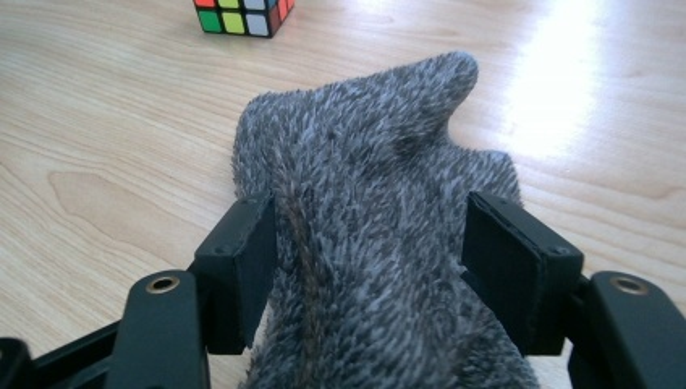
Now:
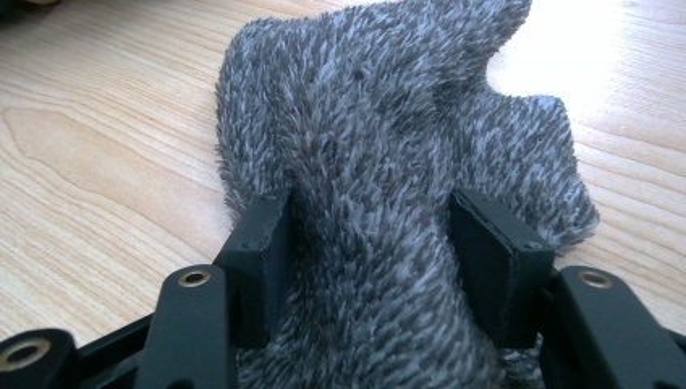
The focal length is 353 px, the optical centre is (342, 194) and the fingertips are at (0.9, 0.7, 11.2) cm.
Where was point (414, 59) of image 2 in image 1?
[377, 121]
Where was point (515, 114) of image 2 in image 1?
[473, 165]
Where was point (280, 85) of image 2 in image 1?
[273, 148]
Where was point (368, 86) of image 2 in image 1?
[339, 144]
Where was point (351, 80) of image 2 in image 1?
[326, 140]
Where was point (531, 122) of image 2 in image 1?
[486, 172]
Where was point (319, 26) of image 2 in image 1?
[303, 102]
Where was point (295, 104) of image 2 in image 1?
[283, 161]
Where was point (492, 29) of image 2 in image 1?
[444, 95]
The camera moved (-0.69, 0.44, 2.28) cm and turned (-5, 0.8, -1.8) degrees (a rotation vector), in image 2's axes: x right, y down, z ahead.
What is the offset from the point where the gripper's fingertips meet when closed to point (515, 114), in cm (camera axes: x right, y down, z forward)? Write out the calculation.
Same point in image 1: (473, 165)
Lens distortion: small
Corrected for the turn = (473, 165) rotated by (5, -0.8, 1.8) degrees = (470, 138)
Shift in x = 470 - 515 = -45 px
Pixels from centre = 470 - 342 = 128 px
Depth = (focal length * move right - pixels from centre * move ahead) / shift = (353 * (-0.69) - 128 * 2.28) / (-45) = (-243.57 - 291.84) / (-45) = -535.41 / (-45) = 11.9 cm
Right of the camera = (x - centre x) * depth / focal length = (515 - 342) * 11.9 / 353 = 5.8 cm
Down from the camera = (y - centre y) * depth / focal length = (114 - 194) * 11.9 / 353 = -2.7 cm
From the fingertips = (right, down, depth) - fingertips = (5.8, -2.7, 11.9) - (0.9, 0.7, 11.2) = (4.9, -3.4, 0.7) cm
Is that point where the fingertips would close? no
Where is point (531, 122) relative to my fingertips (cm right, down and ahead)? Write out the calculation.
Same point in image 1: (486, 172)
Lens distortion: small
Corrected for the turn = (486, 172) rotated by (5, -0.8, 1.8) degrees = (483, 146)
Shift in x = 483 - 531 = -48 px
Pixels from centre = 483 - 342 = 141 px
Depth = (focal length * move right - pixels from centre * move ahead) / shift = (353 * (-0.69) - 141 * 2.28) / (-48) = (-243.57 - 321.48) / (-48) = -565.05 / (-48) = 11.8 cm
Right of the camera = (x - centre x) * depth / focal length = (531 - 342) * 11.8 / 353 = 6.3 cm
Down from the camera = (y - centre y) * depth / focal length = (122 - 194) * 11.8 / 353 = -2.4 cm
From the fingertips = (right, down, depth) - fingertips = (6.3, -2.4, 11.8) - (0.9, 0.7, 11.2) = (5.4, -3.1, 0.6) cm
Is that point where the fingertips would close? no
